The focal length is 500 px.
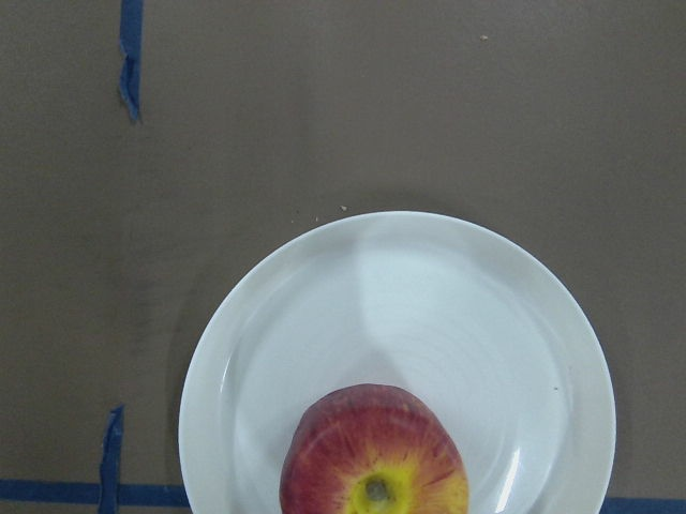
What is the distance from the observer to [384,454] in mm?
168

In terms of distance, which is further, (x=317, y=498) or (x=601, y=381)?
(x=601, y=381)

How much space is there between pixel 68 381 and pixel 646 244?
10.78 inches

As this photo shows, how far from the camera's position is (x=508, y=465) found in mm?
224

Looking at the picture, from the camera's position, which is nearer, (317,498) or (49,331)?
(317,498)

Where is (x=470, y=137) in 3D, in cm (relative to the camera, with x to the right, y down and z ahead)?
(5.9, -5.6, 23.0)

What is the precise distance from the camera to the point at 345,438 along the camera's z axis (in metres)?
0.169

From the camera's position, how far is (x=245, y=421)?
0.725 ft

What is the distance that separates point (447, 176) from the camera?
22.9 centimetres

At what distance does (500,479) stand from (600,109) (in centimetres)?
17.7

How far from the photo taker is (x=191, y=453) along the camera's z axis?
0.683 feet

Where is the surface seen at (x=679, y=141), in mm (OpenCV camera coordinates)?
(158, -55, 233)

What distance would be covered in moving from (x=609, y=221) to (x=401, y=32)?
0.428 ft

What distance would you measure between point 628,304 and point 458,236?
9.0 cm

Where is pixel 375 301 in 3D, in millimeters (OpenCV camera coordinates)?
(15, 19, 223)

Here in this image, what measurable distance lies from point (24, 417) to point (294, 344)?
0.127 meters

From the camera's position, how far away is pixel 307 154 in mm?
227

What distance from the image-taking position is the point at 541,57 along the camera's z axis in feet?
0.758

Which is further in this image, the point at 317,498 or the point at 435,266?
the point at 435,266

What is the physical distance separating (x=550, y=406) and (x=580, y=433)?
17mm

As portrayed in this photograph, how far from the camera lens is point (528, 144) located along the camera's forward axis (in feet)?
0.757
